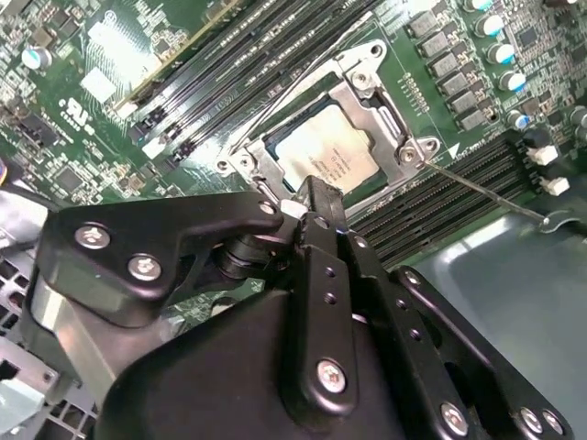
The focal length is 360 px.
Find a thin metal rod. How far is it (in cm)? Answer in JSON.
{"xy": [488, 192], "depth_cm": 19.9}
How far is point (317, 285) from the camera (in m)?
0.085
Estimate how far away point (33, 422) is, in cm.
20.2
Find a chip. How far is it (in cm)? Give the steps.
Position in the image: (66, 179)
Endpoints: (60, 172), (76, 188)
Size in the image = sqrt((76 - 60)**2 + (188 - 172)**2) = 23 px
Real size ~ 1.2 cm
Depth = focal length * real size / size in the image = 360 * 1.2 / 23 = 18.8 cm
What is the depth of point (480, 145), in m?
0.191
